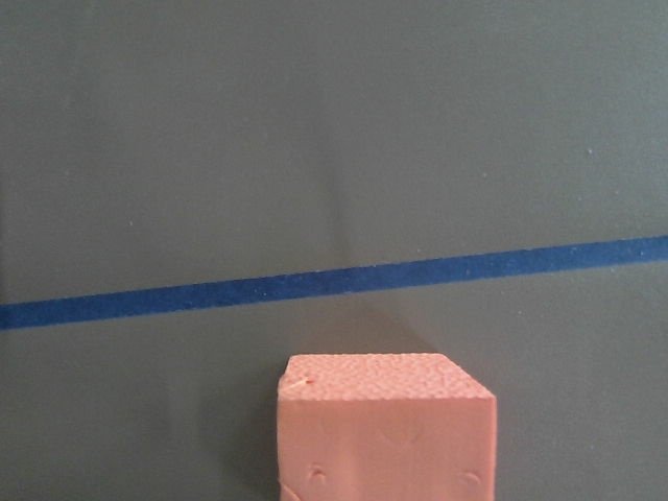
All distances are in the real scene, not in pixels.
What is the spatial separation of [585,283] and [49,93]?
223 mm

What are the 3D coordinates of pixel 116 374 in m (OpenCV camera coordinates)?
(-0.084, 0.047, 0.187)

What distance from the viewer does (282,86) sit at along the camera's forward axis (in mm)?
190

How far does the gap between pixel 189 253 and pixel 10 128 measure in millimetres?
85

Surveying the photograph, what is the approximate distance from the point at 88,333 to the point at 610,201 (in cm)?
21.1

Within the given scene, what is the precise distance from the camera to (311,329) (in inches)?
7.42

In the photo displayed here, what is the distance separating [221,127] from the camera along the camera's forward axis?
189 millimetres

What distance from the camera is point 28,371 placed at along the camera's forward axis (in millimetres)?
186

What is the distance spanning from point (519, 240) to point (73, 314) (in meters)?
0.176

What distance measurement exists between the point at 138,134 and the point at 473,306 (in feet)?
0.483

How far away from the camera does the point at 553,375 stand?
190 mm

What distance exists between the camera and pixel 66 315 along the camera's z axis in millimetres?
187

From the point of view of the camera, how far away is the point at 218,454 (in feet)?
0.611

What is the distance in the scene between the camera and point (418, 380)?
0.485 feet

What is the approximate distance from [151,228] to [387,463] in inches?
4.84

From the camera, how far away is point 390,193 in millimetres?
190

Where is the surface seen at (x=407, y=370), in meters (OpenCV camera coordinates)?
(0.024, 0.039, 0.161)

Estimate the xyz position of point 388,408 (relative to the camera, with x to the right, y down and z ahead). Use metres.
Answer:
(0.014, 0.041, 0.128)
